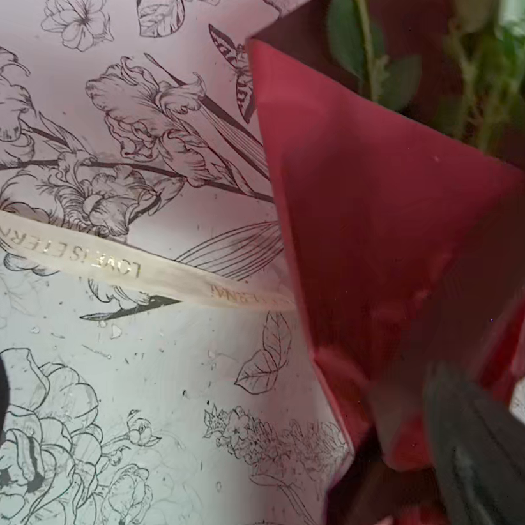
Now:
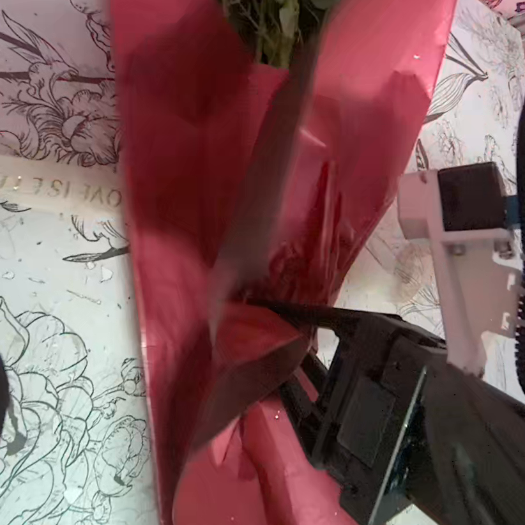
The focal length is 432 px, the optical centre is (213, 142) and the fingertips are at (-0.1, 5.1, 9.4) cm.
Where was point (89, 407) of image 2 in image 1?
[98, 453]
